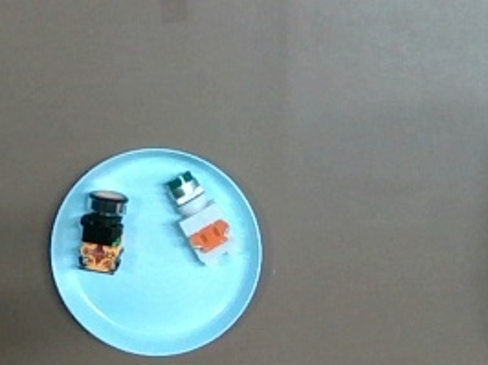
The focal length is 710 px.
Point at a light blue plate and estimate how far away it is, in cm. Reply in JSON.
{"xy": [166, 303], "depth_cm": 63.9}
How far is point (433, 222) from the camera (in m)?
0.629
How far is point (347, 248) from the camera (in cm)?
63.3
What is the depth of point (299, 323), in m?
0.640
